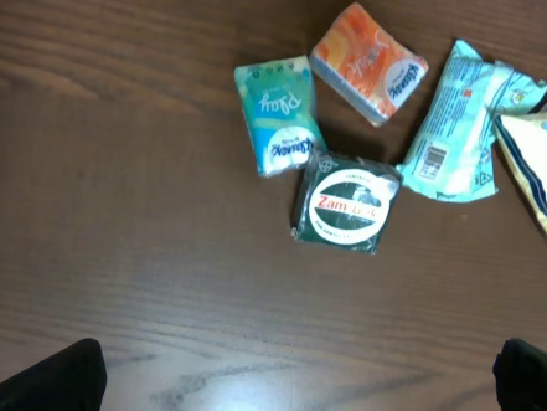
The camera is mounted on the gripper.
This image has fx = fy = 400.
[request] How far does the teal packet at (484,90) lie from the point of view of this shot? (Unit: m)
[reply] 0.292 m
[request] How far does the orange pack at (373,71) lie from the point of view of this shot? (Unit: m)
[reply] 0.283 m
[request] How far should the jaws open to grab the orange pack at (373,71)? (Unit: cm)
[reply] 7.3 cm
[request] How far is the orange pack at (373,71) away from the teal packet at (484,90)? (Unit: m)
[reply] 0.083 m
